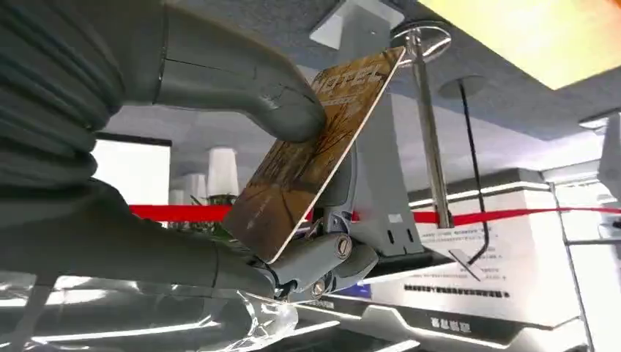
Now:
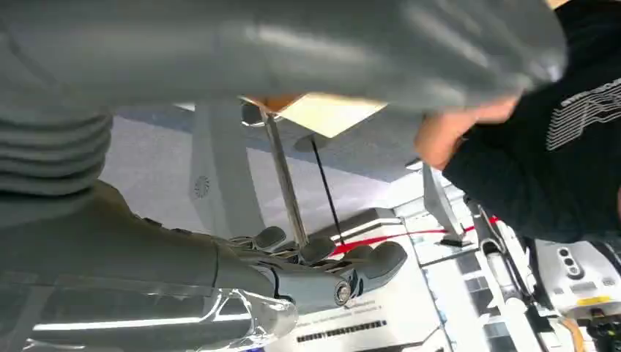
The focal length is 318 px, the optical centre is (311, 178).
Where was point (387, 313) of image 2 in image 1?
[512, 286]
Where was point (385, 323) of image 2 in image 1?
[507, 295]
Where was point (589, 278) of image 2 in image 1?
out of view
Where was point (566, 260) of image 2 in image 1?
out of view
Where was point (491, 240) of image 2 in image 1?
out of view
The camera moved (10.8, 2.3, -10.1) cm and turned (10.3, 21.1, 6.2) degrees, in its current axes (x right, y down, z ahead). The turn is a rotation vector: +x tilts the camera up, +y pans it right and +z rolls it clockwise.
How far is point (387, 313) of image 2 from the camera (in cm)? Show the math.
Same point in image 1: (512, 286)
Lens distortion: small
Corrected for the turn = (512, 286) rotated by (-10.3, -21.1, -6.2) degrees = (394, 317)
Shift in x = 394 - 387 = 7 px, too small to triangulate
Depth by eye ≈ 533.7 cm
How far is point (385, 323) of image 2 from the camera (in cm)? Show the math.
Same point in image 1: (507, 295)
Lens distortion: small
Corrected for the turn = (507, 295) rotated by (-10.3, -21.1, -6.2) degrees = (391, 327)
Shift in x = 391 - 385 = 6 px, too small to triangulate
Depth by eye ≈ 532.2 cm
